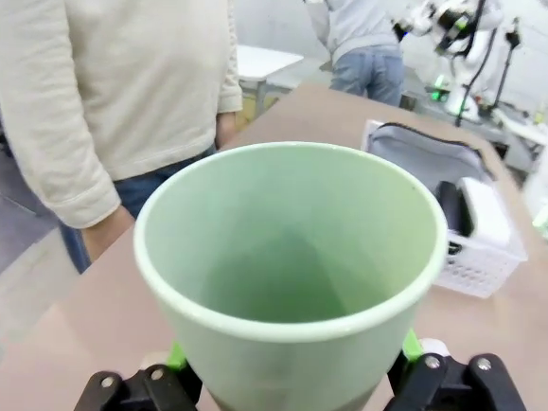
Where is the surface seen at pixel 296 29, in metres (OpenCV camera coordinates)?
(0.231, -1.730, 3.082)

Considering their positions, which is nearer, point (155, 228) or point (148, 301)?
point (155, 228)

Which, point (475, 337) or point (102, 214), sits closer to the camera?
point (475, 337)

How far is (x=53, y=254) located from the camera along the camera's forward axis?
129.7 cm

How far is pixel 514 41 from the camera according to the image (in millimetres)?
1572

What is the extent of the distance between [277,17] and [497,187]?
3.080 m

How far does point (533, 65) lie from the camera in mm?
2450

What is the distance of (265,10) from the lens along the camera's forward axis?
117.64 inches

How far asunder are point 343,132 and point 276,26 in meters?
2.930

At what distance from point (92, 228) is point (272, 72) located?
879 millimetres

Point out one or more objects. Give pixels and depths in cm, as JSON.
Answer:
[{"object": "cup", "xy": [291, 281], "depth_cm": 14.2}]

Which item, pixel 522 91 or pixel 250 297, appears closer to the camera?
pixel 250 297

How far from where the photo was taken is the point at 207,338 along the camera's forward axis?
0.066 meters

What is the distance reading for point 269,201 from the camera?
12.6cm

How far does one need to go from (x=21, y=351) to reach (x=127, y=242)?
0.534 ft

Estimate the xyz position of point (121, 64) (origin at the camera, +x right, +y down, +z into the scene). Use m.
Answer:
(-0.181, -0.169, 0.359)

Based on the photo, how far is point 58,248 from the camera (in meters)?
1.327

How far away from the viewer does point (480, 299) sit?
344 mm
